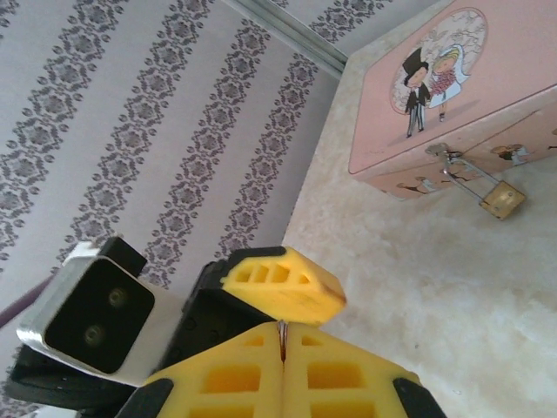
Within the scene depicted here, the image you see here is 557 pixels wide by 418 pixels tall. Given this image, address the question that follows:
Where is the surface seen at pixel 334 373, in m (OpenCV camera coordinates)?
(0.012, 0.034, 0.072)

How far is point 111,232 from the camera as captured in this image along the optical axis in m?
0.636

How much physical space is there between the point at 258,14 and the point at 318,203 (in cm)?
42.8

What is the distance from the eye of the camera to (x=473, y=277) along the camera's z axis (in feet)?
1.074

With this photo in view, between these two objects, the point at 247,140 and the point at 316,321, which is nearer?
the point at 316,321

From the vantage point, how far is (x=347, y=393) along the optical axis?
6.0cm

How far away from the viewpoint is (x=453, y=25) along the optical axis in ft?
1.162

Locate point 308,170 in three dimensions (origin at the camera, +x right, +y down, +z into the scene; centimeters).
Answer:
(6.3, -9.0, 72.5)

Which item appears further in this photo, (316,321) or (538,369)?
(538,369)

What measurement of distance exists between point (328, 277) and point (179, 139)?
1.946 feet

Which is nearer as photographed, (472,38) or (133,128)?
(472,38)

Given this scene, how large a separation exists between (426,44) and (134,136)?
1.684 feet

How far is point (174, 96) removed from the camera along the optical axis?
2.205 feet

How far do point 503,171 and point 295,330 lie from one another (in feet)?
1.137

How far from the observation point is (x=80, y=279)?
0.146 meters

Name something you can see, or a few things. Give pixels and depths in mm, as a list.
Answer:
- pink tin (452,96): 320 mm
- table (419,287): 376 mm

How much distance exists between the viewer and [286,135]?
30.57 inches

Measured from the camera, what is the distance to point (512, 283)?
11.63 inches
